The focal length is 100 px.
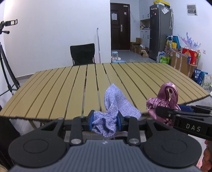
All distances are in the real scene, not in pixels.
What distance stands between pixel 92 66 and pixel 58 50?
1.431 m

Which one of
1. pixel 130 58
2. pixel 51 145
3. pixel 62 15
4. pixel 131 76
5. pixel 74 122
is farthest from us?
pixel 130 58

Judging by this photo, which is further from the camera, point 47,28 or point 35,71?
point 35,71

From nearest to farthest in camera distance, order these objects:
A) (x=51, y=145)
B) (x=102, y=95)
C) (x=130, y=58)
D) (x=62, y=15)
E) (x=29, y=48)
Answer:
(x=51, y=145)
(x=102, y=95)
(x=62, y=15)
(x=29, y=48)
(x=130, y=58)

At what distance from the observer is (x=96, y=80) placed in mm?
505

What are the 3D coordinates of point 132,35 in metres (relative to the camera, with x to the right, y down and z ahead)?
(1.160, -2.346, 3.764)

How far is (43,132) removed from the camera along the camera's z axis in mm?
60

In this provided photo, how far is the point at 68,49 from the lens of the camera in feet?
5.663

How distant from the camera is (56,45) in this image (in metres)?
1.641

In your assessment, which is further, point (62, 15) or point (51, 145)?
point (62, 15)

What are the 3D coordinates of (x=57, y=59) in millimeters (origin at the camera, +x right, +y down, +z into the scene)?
(-980, -582, 1794)

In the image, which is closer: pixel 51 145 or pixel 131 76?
pixel 51 145

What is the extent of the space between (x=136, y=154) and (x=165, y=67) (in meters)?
0.837

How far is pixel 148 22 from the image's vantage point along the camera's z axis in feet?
9.900

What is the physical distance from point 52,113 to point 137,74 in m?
0.479

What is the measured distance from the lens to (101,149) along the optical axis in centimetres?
5.1

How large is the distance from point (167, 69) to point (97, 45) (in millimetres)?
1443

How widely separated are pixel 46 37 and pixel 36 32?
30.5 cm

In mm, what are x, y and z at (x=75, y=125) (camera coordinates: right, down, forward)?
(-26, 33, 79)

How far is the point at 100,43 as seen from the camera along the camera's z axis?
1751 millimetres

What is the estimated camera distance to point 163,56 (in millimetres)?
2276

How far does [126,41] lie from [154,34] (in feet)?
5.574

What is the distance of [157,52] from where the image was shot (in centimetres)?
246.9
